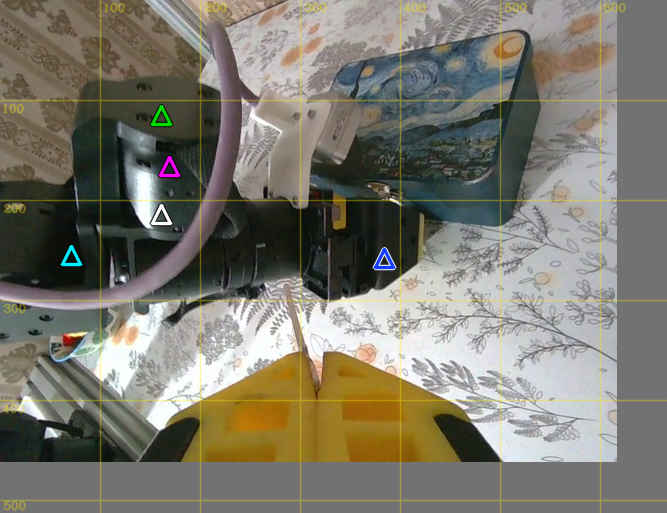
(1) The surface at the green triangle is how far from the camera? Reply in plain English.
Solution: From the viewpoint of this photo, the surface at the green triangle is 15.4cm away.
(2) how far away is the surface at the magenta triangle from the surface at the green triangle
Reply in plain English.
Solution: The straight-line distance between the surface at the green triangle and the surface at the magenta triangle is 2.2cm.
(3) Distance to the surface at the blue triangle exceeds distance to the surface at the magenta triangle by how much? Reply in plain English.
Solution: The depth gap between the surface at the magenta triangle and the farther surface at the blue triangle is 8.9cm.
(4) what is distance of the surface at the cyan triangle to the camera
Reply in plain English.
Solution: From the lens, the surface at the cyan triangle is about 17.4cm away.
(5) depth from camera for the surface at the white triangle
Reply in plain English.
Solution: Seen from the camera, the surface at the white triangle lies at a depth of 16.4cm.
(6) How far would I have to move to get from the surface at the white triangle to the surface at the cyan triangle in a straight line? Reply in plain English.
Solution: The actual distance between the surface at the white triangle and the surface at the cyan triangle is close to 5.1cm.
